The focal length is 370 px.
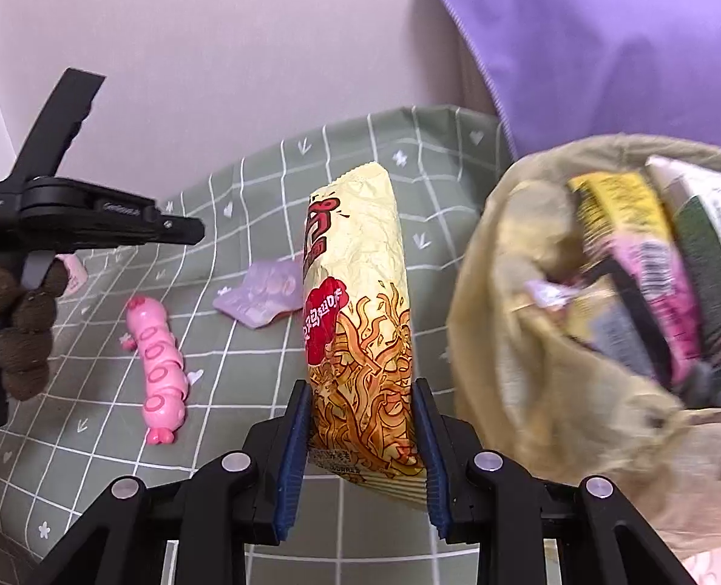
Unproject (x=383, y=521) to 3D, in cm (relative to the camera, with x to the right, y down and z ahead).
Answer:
(1.2, 11.5, 16.3)

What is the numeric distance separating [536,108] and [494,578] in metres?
0.301

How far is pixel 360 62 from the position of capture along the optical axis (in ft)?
1.072

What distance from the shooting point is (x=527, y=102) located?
0.820 ft

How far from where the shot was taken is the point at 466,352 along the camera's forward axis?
157 millimetres

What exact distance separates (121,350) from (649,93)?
49.5 centimetres

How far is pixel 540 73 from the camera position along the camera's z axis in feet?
0.773

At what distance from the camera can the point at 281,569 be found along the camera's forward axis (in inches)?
5.79

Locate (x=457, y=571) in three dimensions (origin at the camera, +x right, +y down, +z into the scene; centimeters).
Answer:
(4.6, 13.1, 13.6)

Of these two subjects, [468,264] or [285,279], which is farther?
[285,279]

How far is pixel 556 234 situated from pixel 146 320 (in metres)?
0.300

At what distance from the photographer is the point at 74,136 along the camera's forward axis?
0.145 meters

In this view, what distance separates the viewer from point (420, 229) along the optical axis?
28.9 cm

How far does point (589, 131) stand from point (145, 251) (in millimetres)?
491

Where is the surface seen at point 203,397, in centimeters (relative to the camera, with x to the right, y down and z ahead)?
(-11.0, 7.4, 24.0)

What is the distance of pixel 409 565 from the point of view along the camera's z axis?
0.468ft

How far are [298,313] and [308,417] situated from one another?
196 millimetres

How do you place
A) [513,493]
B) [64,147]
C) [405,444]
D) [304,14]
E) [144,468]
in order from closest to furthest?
1. [513,493]
2. [405,444]
3. [64,147]
4. [144,468]
5. [304,14]

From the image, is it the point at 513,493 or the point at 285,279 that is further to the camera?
the point at 285,279

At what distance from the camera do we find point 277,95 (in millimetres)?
349

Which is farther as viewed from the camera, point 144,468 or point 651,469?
point 144,468

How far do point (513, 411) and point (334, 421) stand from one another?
0.063 metres

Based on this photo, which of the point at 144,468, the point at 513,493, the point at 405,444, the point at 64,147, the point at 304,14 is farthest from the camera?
the point at 304,14
